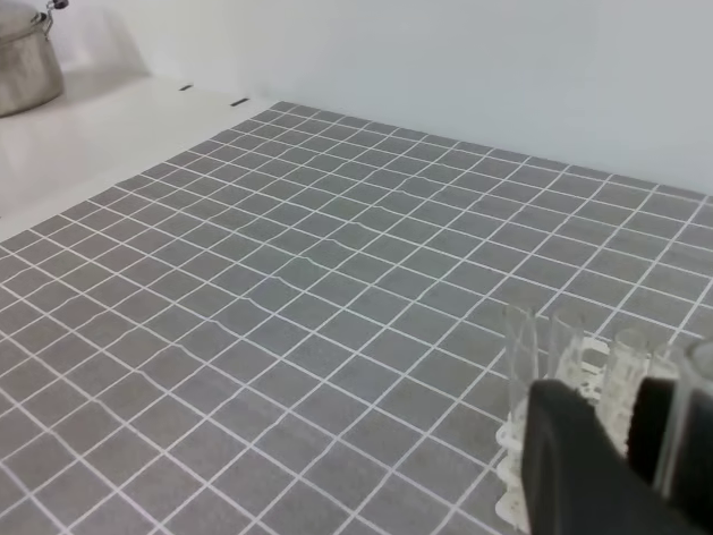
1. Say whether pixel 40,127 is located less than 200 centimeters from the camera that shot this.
Yes.
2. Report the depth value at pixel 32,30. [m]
Pixel 32,30 sits 1.141 meters from the camera.
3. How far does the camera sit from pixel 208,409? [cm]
The z-distance from the camera to pixel 208,409 is 50.1 centimeters.
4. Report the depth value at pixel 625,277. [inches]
From the viewpoint of this photo, pixel 625,277 is 23.2 inches away.
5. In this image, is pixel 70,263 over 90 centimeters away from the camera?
No.
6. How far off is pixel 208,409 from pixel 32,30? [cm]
distance from pixel 32,30 to pixel 208,409 is roughly 91.1 centimeters
